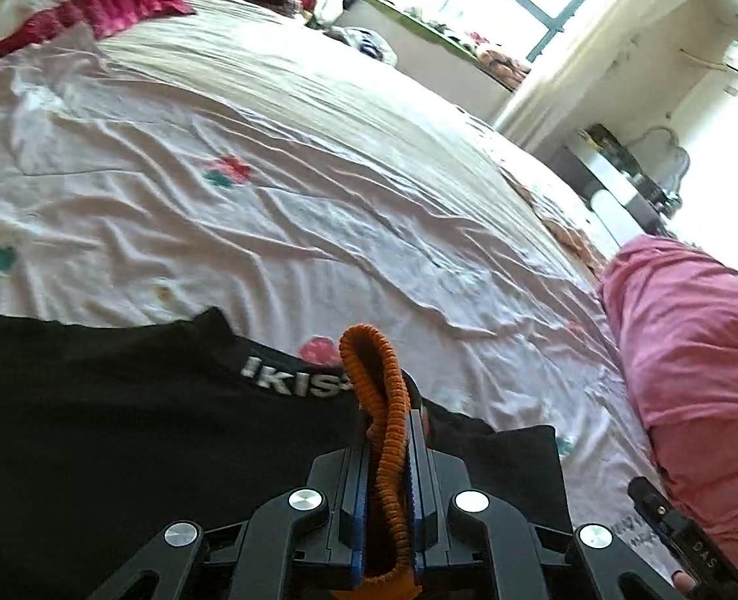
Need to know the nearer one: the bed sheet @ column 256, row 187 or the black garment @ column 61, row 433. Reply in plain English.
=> Depth-wise, of the bed sheet @ column 256, row 187 and the black garment @ column 61, row 433, the nearer is the black garment.
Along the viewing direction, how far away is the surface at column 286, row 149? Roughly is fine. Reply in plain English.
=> From the viewpoint of this photo, the surface at column 286, row 149 is 51 cm away.
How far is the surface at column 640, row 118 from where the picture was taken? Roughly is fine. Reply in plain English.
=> In camera coordinates, the surface at column 640, row 118 has a depth of 247 cm.
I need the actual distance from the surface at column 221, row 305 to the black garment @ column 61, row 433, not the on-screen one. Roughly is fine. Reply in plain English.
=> From the surface at column 221, row 305 to the black garment @ column 61, row 433 it is 17 cm.
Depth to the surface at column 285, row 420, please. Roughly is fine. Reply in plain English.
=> Judging by eye, the surface at column 285, row 420 is 27 cm from the camera.
